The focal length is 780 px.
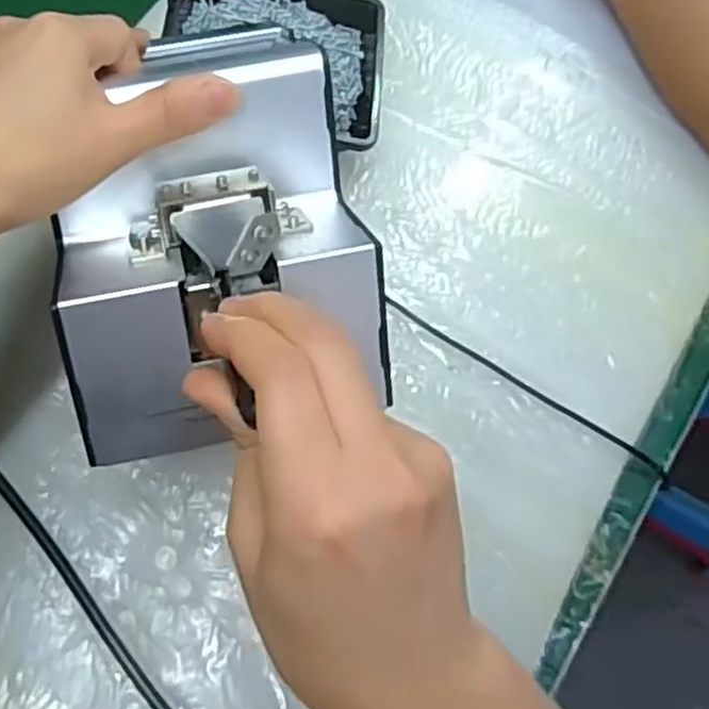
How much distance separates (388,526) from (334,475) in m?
0.020

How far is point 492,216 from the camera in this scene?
51.1cm

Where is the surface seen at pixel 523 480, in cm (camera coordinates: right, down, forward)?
(8.5, 6.3, 45.6)

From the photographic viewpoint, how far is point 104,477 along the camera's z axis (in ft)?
1.369

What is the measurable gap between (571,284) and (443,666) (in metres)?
0.302

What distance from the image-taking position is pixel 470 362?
18.77 inches

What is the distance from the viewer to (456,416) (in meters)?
0.462

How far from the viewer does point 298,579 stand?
23.0 cm

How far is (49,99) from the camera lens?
25.7 cm

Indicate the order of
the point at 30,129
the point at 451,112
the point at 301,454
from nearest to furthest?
the point at 301,454
the point at 30,129
the point at 451,112

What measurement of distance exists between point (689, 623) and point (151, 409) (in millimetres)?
1115

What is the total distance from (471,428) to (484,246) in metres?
0.118

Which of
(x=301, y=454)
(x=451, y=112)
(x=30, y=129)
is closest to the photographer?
(x=301, y=454)

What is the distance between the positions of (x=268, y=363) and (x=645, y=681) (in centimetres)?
113.8

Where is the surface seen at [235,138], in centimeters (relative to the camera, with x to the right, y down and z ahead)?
(-5.1, -9.1, 31.4)

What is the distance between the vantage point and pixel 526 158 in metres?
0.529

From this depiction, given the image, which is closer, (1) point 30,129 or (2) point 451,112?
(1) point 30,129

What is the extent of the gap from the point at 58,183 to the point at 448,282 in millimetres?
282

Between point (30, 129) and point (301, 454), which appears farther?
point (30, 129)

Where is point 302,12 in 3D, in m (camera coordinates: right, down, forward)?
(-0.034, -0.224, 0.483)

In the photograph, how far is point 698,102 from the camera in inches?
21.38

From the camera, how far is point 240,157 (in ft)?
1.045
